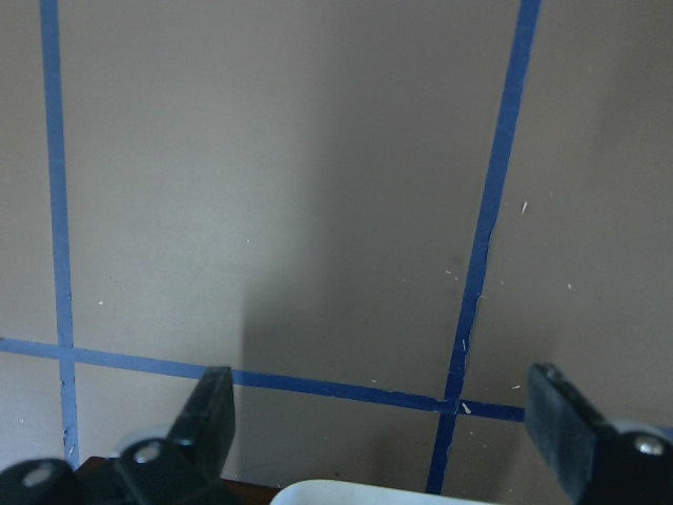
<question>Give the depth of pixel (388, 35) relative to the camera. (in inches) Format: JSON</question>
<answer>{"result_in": 9.6}</answer>
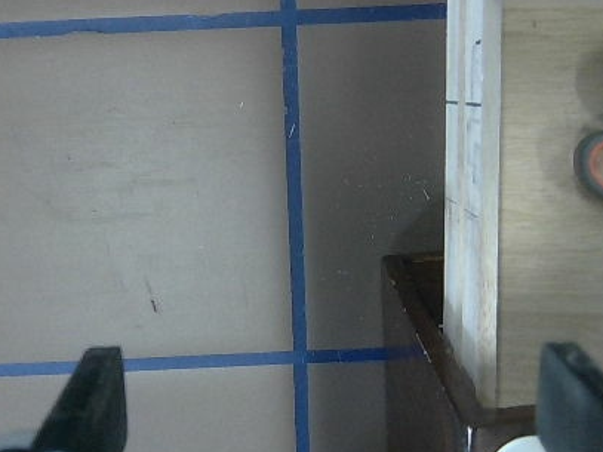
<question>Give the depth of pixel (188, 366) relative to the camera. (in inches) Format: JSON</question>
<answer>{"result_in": 19.7}</answer>
